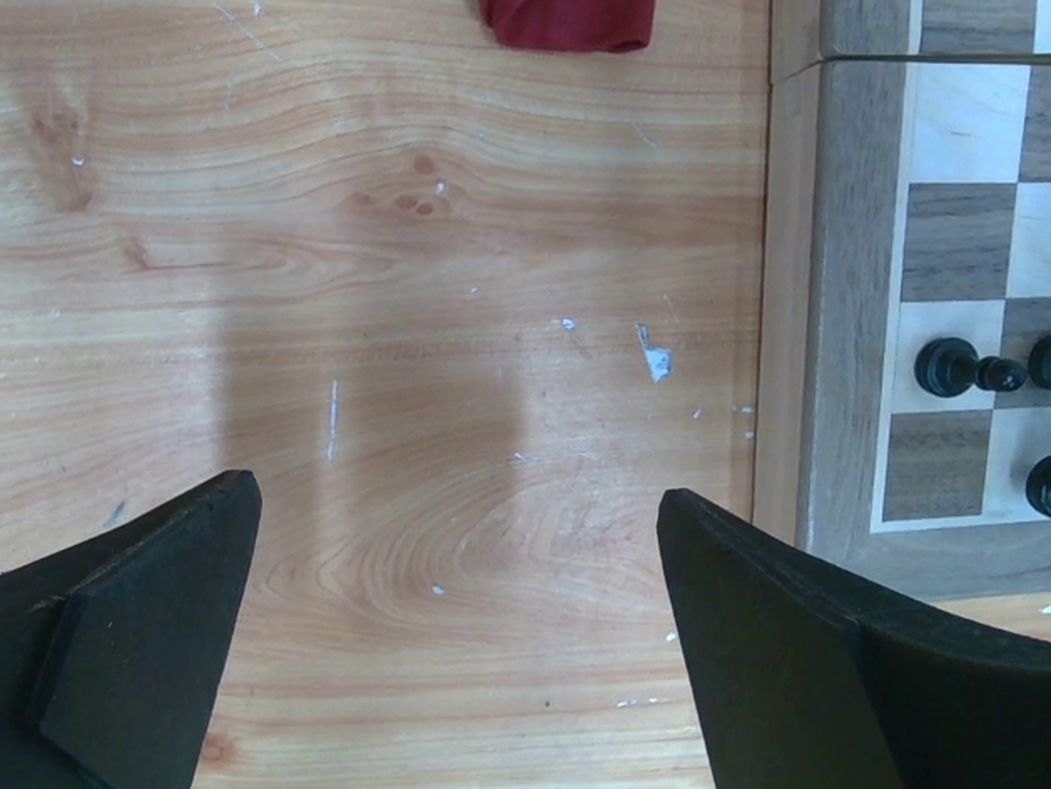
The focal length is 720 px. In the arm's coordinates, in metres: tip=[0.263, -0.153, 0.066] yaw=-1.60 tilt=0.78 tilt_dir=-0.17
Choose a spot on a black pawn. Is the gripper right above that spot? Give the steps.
Black pawn: at (949, 368)
Spot straight below the gripper: (431, 452)
Error right in the image ≈ 0.129 m
Error up in the image ≈ 0.028 m
Image right, in the arm's axes = (cos(yaw), sin(yaw)) = (cos(-1.60), sin(-1.60)) = (-0.029, -1.000)
Image up, in the arm's axes = (-sin(yaw), cos(yaw)) = (1.000, -0.029)
Move = error right × image right + error up × image up = 0.129 × (-0.029, -1.000) + 0.028 × (1.000, -0.029) = (0.024, -0.130) m
Goal = tip + move = (0.263, -0.153) + (0.024, -0.130) = (0.287, -0.283) m
Distance to move = √(0.024² + (-0.130)²) = 0.132 m
Lined up (within 0.02 m)? 0.132 ≥ 0.02, so no
